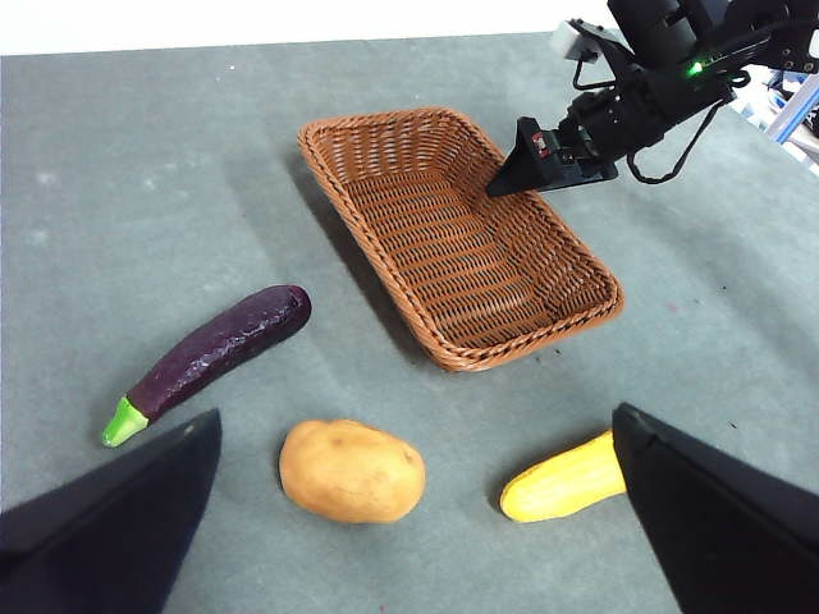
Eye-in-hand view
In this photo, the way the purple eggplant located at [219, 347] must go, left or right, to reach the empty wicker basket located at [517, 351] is right.
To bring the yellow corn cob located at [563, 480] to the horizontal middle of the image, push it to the left.
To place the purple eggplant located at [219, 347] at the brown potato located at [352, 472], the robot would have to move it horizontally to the right in the image.
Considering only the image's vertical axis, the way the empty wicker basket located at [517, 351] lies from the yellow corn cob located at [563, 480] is up.
